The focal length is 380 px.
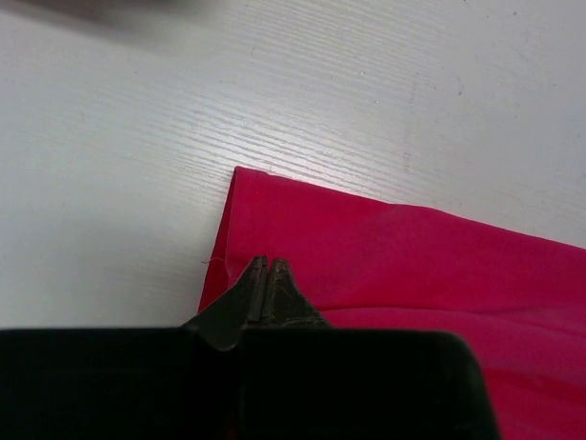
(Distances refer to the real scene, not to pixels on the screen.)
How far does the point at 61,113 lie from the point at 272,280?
6.70 inches

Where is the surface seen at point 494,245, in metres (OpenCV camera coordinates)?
(0.127, 0.016, 0.237)

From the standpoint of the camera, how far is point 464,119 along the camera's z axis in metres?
0.247

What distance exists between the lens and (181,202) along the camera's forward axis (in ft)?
0.707

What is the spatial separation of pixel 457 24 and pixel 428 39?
0.024 meters

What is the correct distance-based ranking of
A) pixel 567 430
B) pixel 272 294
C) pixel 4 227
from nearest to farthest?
pixel 272 294 < pixel 4 227 < pixel 567 430

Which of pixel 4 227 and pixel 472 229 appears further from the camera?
pixel 472 229

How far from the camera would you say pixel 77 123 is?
205mm

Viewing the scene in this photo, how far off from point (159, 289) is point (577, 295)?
26.0 centimetres

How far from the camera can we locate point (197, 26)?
0.713 ft

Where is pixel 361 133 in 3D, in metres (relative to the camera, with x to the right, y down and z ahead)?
(0.043, -0.054, 0.235)

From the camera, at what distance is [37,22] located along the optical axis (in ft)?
0.663

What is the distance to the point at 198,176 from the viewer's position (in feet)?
0.712

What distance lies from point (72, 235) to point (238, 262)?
0.094 meters

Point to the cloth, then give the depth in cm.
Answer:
[415, 269], 22.5 cm

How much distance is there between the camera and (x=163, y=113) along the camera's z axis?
0.214 meters

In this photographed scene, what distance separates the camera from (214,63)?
0.719 ft

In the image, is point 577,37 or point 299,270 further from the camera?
point 577,37
